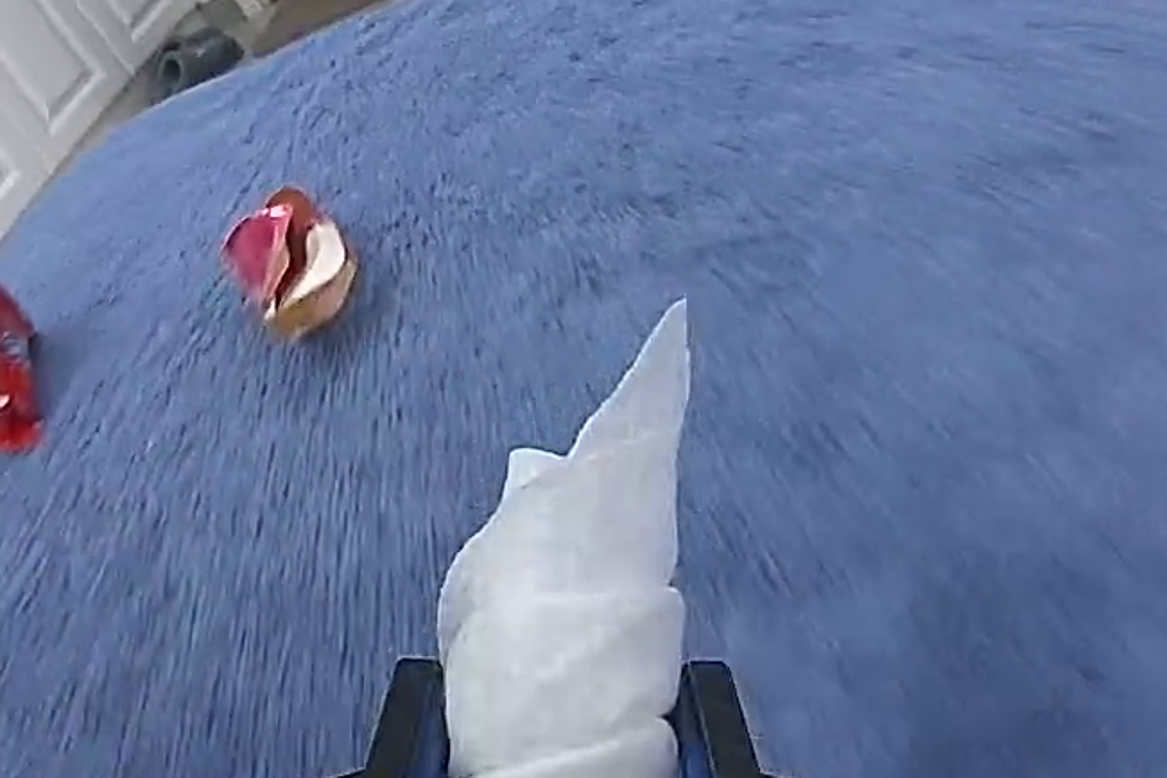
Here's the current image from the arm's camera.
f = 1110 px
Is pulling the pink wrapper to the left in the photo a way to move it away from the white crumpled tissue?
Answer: Yes.
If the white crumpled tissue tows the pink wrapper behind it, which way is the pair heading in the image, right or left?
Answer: Right.
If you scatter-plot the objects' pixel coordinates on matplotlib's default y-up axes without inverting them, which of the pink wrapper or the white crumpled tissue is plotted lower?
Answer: The pink wrapper.
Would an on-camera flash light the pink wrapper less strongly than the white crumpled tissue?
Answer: Yes.
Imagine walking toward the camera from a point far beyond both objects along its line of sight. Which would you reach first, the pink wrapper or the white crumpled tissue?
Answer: The pink wrapper.
